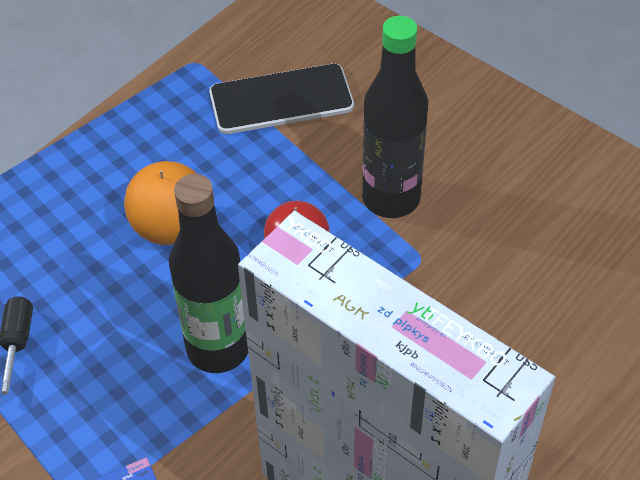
Operator: How much more depth does the point at column 174, row 165 have than the point at column 192, row 242?
Options: 39 inches | 8 inches | 22 inches | 13 inches
Robot: 8 inches
Operator: Relative to the camera, is the box at column 377, row 372 nearer than the bottle at column 206, row 281?
Options: No | Yes
Robot: Yes
Operator: What's the as-the-crow-flies distance from the box at column 377, row 372 to the screwdriver at column 14, row 332?
Options: 9 inches | 19 inches
Robot: 19 inches
Operator: What depth would a depth sensor at the camera report for the screwdriver at column 14, row 332?
Options: 20 inches | 43 inches | 9 inches
Robot: 43 inches
Operator: What distance is the point at column 48, row 235 from the camera at?
Options: 88 inches | 47 inches
Robot: 47 inches
Operator: Give me the depth of the point at column 221, row 285.
Options: 25 inches | 16 inches | 39 inches
Robot: 39 inches
Operator: Range to the point at column 384, row 182?
Options: 10 inches | 22 inches | 97 inches | 46 inches
Robot: 46 inches
Operator: Straight-line distance, the point at column 384, row 182 to the bottle at column 206, row 281?
Options: 10 inches | 6 inches
Robot: 10 inches
